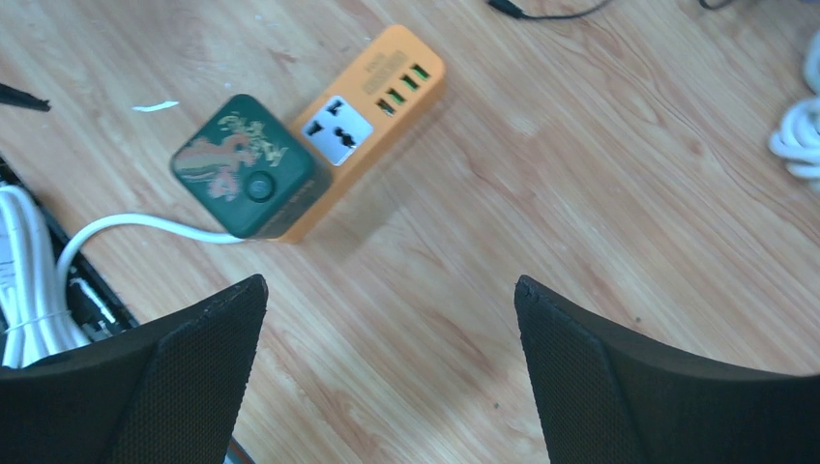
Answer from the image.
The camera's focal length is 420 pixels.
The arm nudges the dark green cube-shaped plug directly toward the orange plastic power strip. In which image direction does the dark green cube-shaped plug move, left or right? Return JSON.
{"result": "right"}
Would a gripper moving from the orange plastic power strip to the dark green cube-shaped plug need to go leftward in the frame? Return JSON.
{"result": "yes"}
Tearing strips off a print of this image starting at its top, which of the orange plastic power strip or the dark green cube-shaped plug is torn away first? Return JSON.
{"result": "the orange plastic power strip"}
